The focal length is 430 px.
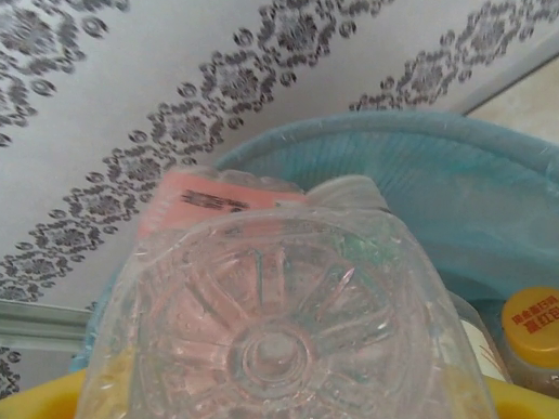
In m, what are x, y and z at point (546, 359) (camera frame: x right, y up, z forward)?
(0.104, -0.059, 0.162)

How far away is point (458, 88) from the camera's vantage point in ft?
1.358

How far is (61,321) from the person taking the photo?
1.753ft

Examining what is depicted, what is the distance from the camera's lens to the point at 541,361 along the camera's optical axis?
0.163 m

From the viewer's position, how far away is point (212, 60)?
31.7 centimetres

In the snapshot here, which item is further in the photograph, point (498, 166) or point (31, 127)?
point (31, 127)

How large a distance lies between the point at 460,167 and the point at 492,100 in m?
0.324

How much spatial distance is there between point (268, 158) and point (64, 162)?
9.35 inches

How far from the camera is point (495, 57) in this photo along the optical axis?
39.5 centimetres

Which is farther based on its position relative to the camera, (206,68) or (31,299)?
(31,299)

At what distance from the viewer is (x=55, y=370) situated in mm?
519

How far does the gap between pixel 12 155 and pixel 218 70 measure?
173 mm

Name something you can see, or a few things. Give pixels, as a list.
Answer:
- pink bottle [213,192]
- clear bottle [272,357]

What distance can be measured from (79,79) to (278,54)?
0.145 m

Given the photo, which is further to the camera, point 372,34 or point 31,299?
point 31,299

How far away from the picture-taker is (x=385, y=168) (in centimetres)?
17.0

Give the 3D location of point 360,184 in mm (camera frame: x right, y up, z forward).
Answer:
(33, 10, 176)

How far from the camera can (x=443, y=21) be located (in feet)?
1.133
